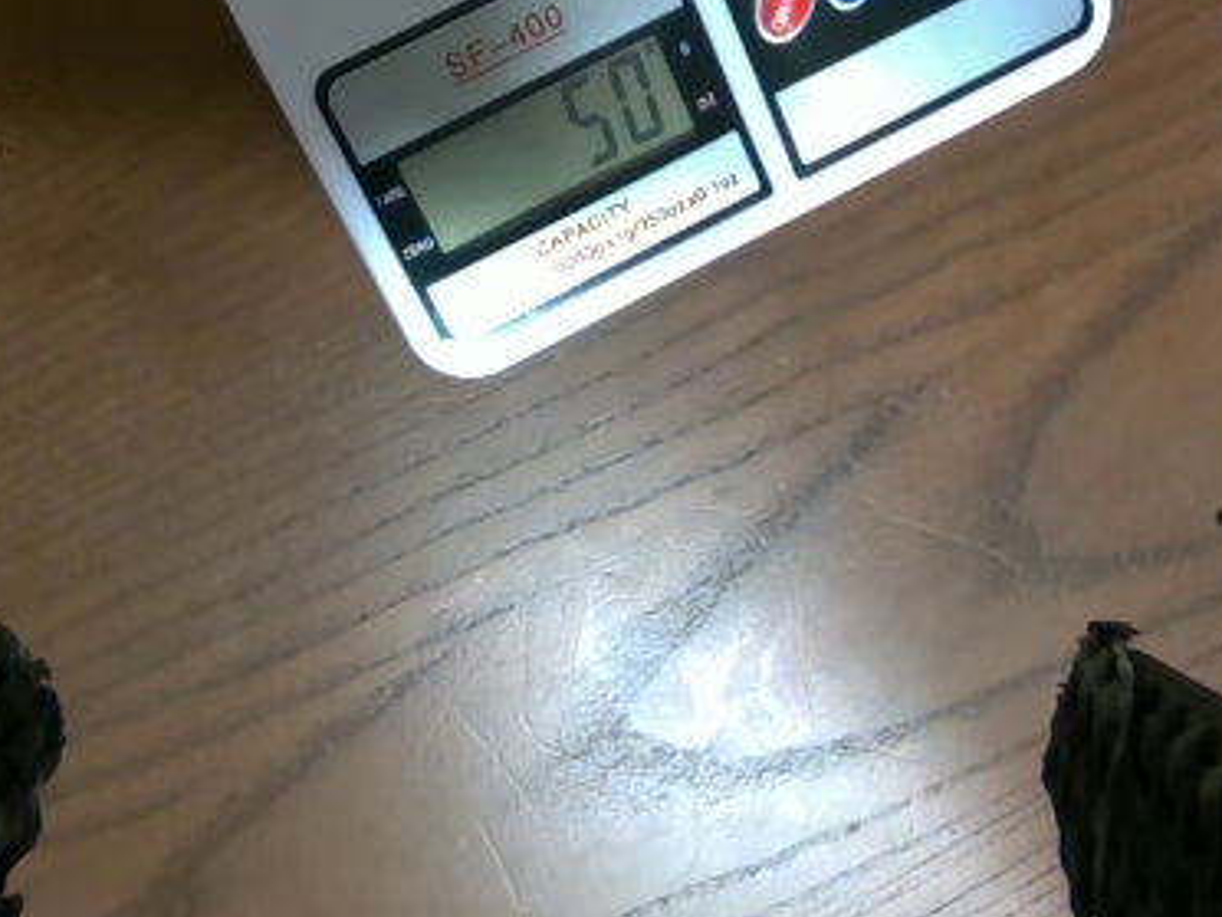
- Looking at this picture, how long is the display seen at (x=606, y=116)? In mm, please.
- 51 millimetres
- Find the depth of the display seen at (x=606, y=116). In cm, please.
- 19.1 centimetres
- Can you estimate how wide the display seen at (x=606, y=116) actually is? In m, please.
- 0.017 metres
